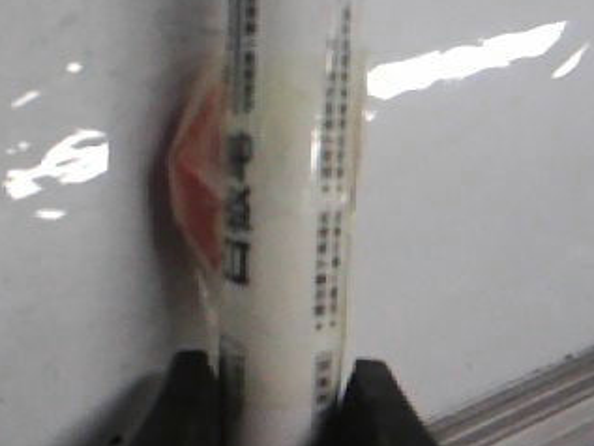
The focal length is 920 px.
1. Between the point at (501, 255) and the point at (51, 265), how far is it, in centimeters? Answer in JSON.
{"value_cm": 8.2}
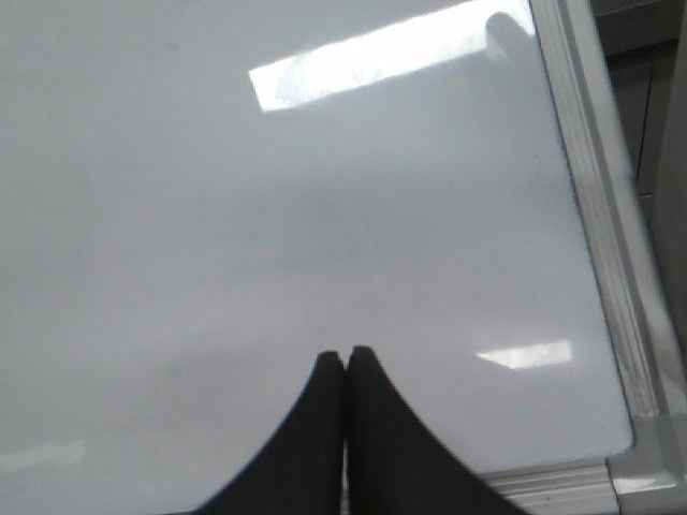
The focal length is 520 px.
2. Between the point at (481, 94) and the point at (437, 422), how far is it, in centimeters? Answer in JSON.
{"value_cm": 12.5}
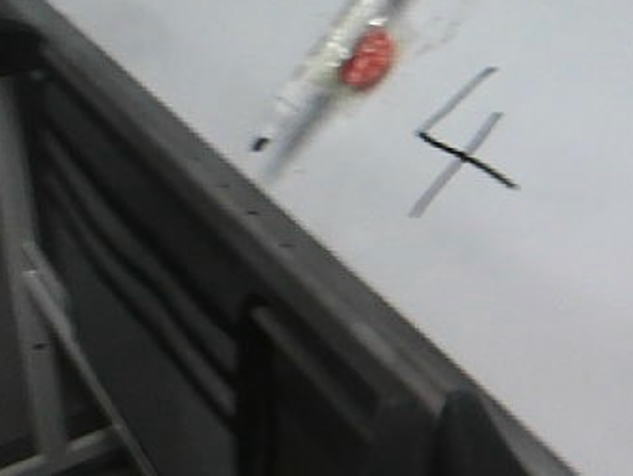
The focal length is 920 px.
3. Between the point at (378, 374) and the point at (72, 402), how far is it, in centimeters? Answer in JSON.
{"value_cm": 112.2}
